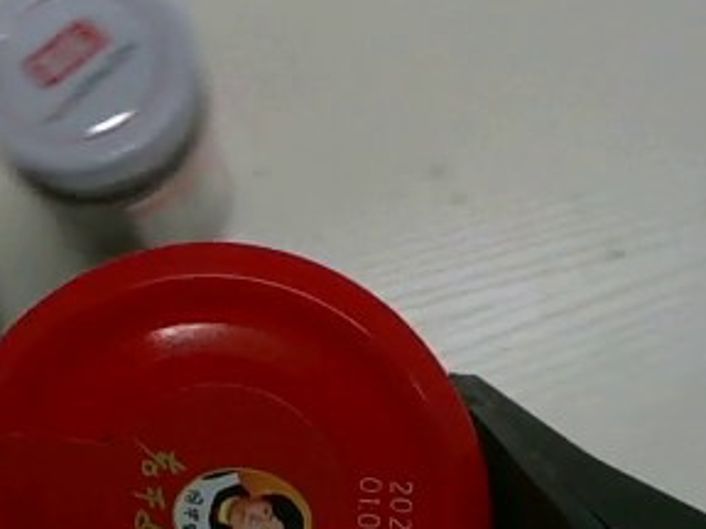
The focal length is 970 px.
Work out how far the grey-lidded jar at pixel <87, 86> is from pixel <457, 407>. Reply in plain English. -> The distance separating the grey-lidded jar at pixel <87, 86> and pixel <457, 407> is roughly 16.6 cm.
Tell me how far into the scene the grey-lidded jar at pixel <87, 86> sits, measured from the camera. Reply in plain English. -> By my estimate, the grey-lidded jar at pixel <87, 86> is 24.2 cm from the camera.
I want to know how far pixel <604, 292> is from the camera. Reply in plain English. -> In camera coordinates, pixel <604, 292> has a depth of 32.9 cm.
What's the as-the-crow-flies distance from pixel <180, 344> to pixel <388, 248>? Reply in plain English. -> Straight-line distance, pixel <180, 344> to pixel <388, 248>: 22.6 cm.
Estimate how far from the lens pixel <569, 42> is. Reply in plain English. -> The camera sees pixel <569, 42> at a depth of 35.7 cm.
Which is the more distant of pixel <388, 248> and pixel <180, 344>? Reply in plain English. -> When pixel <388, 248> and pixel <180, 344> are compared by camera distance, the farther is pixel <388, 248>.
